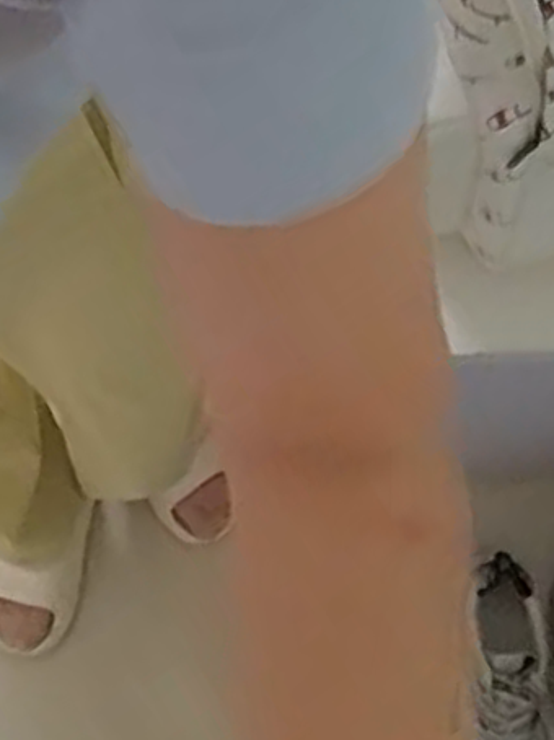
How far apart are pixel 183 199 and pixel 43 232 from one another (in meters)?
0.485

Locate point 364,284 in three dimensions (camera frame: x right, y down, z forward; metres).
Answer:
(0.025, -0.025, 0.313)

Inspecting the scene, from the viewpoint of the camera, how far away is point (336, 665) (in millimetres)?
330

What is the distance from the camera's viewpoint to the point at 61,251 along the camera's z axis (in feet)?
2.411

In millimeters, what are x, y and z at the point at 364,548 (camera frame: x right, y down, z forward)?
(26, 52, 324)

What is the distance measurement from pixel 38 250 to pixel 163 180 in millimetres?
496

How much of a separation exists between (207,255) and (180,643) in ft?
3.540

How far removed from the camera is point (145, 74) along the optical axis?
0.234m

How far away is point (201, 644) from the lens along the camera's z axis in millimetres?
1317

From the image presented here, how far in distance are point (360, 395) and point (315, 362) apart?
0.016m

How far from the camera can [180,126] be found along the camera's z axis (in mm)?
239

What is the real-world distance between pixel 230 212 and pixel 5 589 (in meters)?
1.050

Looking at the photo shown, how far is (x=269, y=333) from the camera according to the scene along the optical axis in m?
0.323

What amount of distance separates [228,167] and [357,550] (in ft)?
0.435

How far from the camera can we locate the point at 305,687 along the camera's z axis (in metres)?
0.338

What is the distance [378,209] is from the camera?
30.7cm

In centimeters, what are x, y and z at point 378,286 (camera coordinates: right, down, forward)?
(2.9, -2.4, 31.3)

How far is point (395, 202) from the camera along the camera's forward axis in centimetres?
30.5
